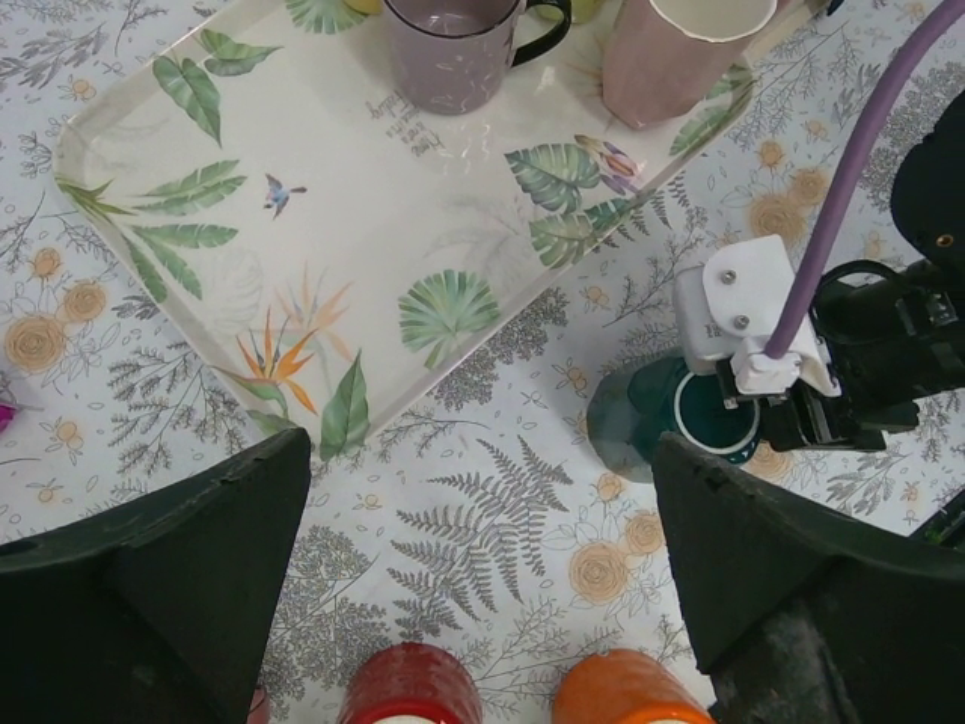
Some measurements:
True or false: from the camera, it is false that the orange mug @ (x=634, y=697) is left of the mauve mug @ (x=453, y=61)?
true

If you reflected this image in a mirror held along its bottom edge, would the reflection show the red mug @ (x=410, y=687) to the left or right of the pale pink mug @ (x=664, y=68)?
left

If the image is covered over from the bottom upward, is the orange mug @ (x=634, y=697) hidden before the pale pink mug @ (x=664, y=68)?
yes

